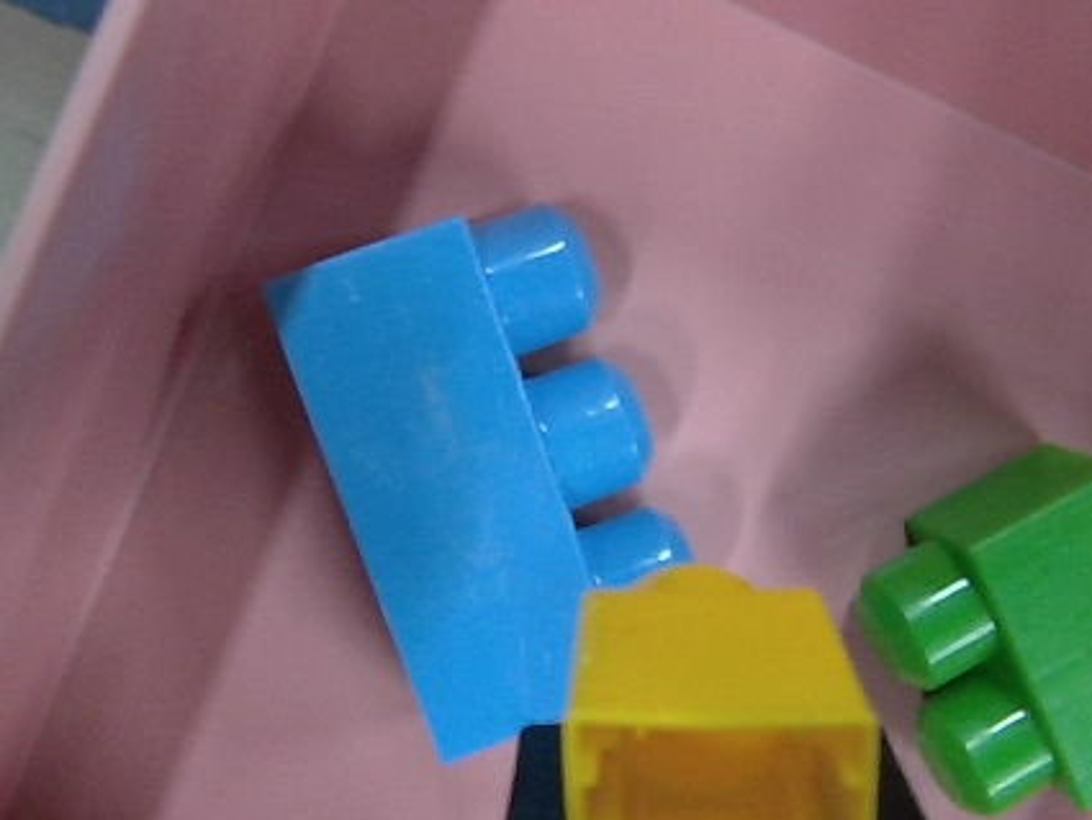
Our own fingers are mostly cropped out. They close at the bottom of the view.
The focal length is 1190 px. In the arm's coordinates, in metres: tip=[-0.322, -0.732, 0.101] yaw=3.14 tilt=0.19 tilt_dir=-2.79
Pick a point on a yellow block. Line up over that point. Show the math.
Yellow block: at (723, 733)
Going straight down, the gripper lands at: (602, 599)
Gap right in the image ≈ -0.007 m (as if seen from straight overhead; perspective puts the point's pixel right of the landing spot)
Gap up in the image ≈ 0.018 m (as if seen from straight overhead; perspective puts the point's pixel below the landing spot)
Image right, in the arm's axes = (cos(yaw), sin(yaw)) = (cos(3.14), sin(3.14)) = (-1.000, 0.002)
Image up, in the arm's axes = (-sin(yaw), cos(yaw)) = (-0.002, -1.000)
Move = gap right × image right + gap up × image up = -0.007 × (-1.000, 0.002) + 0.018 × (-0.002, -1.000) = (0.007, -0.018) m
Goal = tip + move = (-0.322, -0.732) + (0.007, -0.018) = (-0.315, -0.750) m
Distance to move = √(0.007² + (-0.018)²) = 0.019 m
Lined up to begin with (within 0.02 m)? 0.019 < 0.02, so yes
